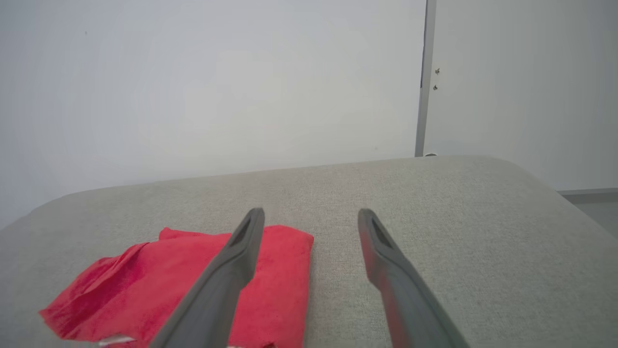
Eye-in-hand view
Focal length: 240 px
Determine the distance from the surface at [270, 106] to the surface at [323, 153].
0.185 m or so.
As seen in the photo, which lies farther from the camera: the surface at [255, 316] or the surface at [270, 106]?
The surface at [270, 106].
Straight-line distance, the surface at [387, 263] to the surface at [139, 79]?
I get 0.706 m.
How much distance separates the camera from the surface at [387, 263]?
0.075 m or so.
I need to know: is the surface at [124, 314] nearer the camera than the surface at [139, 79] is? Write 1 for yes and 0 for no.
1
